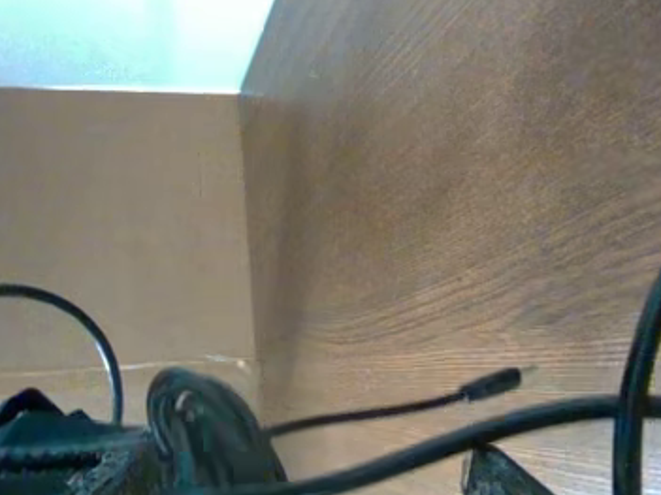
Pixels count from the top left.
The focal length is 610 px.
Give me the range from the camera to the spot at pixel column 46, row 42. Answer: Roughly 30.2 inches from the viewpoint.
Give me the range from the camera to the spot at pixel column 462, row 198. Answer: Roughly 13.3 inches from the viewpoint.
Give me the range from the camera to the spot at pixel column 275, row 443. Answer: Roughly 31.2 inches from the viewpoint.
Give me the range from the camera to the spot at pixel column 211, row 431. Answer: Roughly 5.9 inches from the viewpoint.
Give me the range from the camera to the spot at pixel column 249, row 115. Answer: Roughly 35.1 inches from the viewpoint.
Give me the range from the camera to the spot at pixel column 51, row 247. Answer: Roughly 32.5 inches from the viewpoint.
